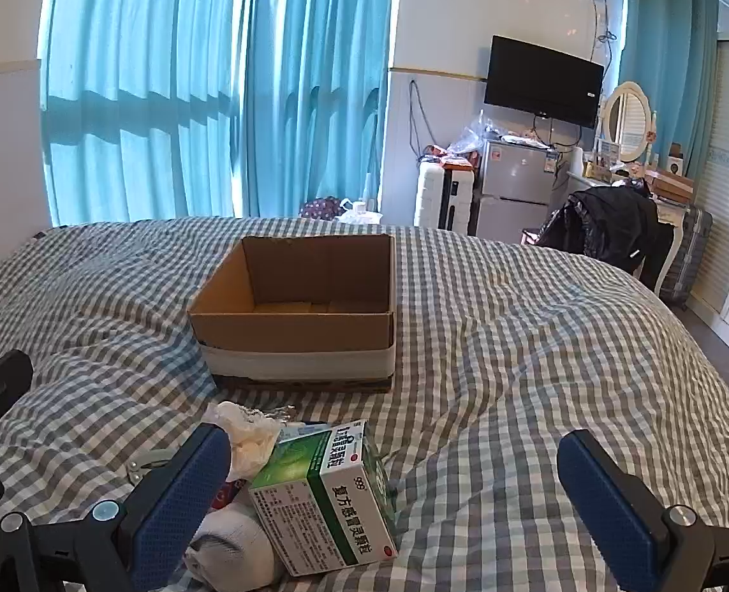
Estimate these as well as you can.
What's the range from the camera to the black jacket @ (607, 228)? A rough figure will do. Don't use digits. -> one hundred twenty-one centimetres
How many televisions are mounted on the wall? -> There is one television on the wall.
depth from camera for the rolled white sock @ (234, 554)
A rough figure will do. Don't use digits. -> twenty centimetres
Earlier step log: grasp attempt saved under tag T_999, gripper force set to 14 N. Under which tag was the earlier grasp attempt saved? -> The grasp attempt was saved under tag T_999.
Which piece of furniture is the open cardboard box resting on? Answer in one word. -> Bed
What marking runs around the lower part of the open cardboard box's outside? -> A wide white band
